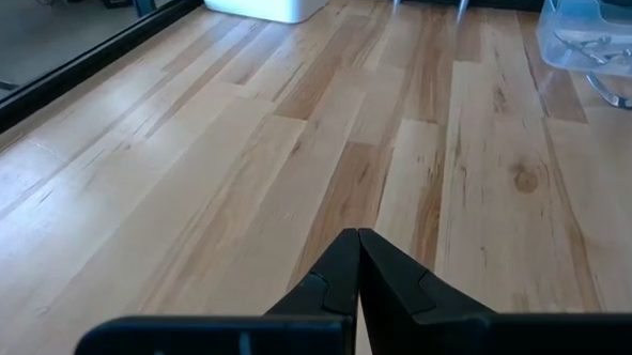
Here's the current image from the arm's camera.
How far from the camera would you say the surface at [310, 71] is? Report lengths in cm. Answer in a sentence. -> The surface at [310, 71] appears at a camera distance of 41.7 cm.
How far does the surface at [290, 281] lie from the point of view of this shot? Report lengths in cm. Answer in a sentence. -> Measured from the camera, the surface at [290, 281] is 22.1 cm away.
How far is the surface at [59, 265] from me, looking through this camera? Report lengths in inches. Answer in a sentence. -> The surface at [59, 265] sits 9.2 in from the camera.
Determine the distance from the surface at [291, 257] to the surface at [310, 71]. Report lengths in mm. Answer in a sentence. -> The distance of the surface at [291, 257] from the surface at [310, 71] is about 257 mm.
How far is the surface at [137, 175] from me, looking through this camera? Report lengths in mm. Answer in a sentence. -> The surface at [137, 175] has a depth from the camera of 296 mm.
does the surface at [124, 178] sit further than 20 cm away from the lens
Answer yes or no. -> Yes
